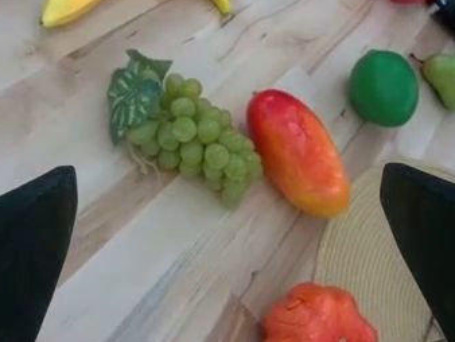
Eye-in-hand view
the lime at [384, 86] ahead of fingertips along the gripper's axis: 33 cm.
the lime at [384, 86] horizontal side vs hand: Right.
